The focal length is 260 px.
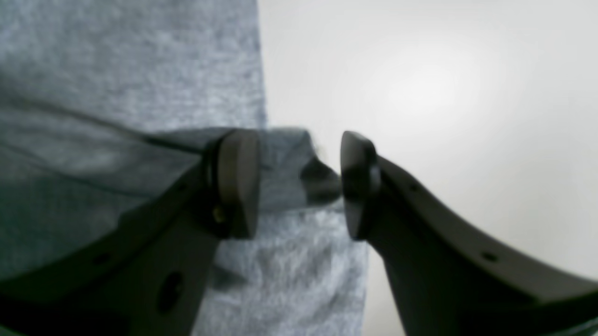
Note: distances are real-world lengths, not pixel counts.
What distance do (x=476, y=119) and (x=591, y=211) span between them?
14.4 cm

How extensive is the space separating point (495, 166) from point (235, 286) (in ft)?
0.58

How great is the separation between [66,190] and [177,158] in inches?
2.08

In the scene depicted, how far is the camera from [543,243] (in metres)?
0.20

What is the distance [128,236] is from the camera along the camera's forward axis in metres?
0.06

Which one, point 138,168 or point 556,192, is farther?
point 556,192

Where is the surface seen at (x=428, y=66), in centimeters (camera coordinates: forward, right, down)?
(13.5, 6.8, -5.4)

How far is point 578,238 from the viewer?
7.92 inches

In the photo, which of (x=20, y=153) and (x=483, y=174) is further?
(x=483, y=174)

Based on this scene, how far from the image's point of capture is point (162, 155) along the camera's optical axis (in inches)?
4.54

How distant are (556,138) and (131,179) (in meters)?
0.25

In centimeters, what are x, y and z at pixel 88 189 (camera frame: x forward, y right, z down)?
(11.5, -9.6, 0.9)

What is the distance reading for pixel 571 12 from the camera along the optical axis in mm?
143

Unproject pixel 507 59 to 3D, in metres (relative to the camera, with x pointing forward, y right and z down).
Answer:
(0.143, 0.118, -0.062)

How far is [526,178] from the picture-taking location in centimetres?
17.2

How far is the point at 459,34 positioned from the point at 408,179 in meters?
0.10

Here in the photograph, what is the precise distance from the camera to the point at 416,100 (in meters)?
0.14

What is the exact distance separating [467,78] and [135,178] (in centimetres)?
17.8

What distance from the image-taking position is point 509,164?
16.5 centimetres

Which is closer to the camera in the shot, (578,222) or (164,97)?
(164,97)

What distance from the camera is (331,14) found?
0.387 feet
